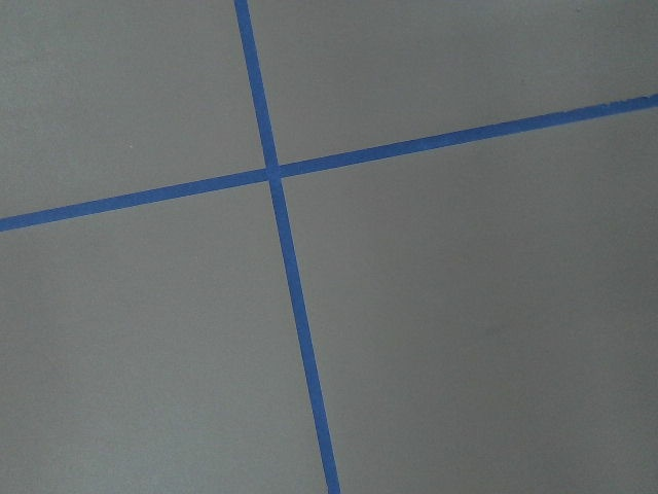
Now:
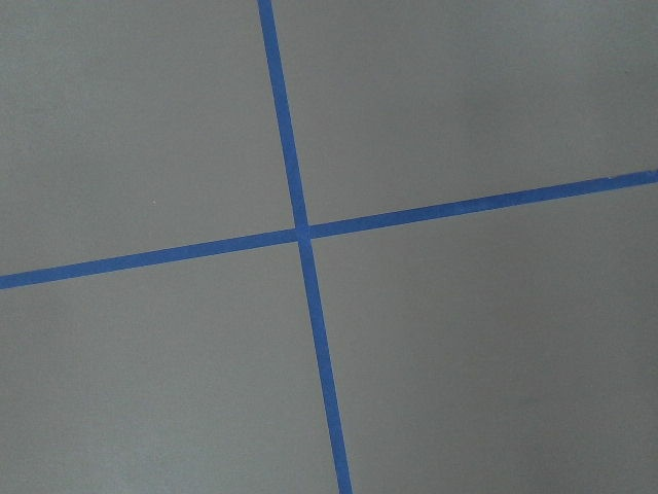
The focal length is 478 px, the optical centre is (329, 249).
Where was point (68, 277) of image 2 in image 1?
[50, 221]
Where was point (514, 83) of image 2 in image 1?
[471, 24]
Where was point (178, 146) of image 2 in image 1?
[152, 92]
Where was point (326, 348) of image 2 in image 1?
[299, 283]
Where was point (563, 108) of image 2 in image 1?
[520, 46]
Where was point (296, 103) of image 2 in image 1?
[264, 48]
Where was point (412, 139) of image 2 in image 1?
[376, 79]
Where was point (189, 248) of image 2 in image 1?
[165, 190]
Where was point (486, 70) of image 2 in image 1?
[444, 12]
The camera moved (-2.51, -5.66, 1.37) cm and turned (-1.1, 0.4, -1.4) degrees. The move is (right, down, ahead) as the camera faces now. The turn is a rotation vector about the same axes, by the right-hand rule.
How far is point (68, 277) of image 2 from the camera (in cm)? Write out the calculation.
Same point in image 1: (50, 221)
Lens distortion: small
With the camera's turn undone = (50, 221) rotated by (1.1, -0.4, 1.4) degrees = (46, 205)
Shift in y = 205 - 277 = -72 px
Pixels from centre = 205 - 249 = -44 px
Depth = (focal length · move down - pixels from centre · move ahead) / shift = (478 · (-5.66) - (-44) · 1.37) / (-72) = (-2705.48 - (-60.28)) / (-72) = -2645.2 / (-72) = 36.7 cm
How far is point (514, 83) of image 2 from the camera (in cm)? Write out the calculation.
Same point in image 1: (471, 24)
Lens distortion: small
With the camera's turn undone = (471, 24) rotated by (1.1, -0.4, 1.4) degrees = (474, 17)
Shift in y = 17 - 83 = -66 px
Pixels from centre = 17 - 249 = -232 px
Depth = (focal length · move down - pixels from centre · move ahead) / shift = (478 · (-5.66) - (-232) · 1.37) / (-66) = (-2705.48 - (-317.84)) / (-66) = -2387.64 / (-66) = 36.2 cm
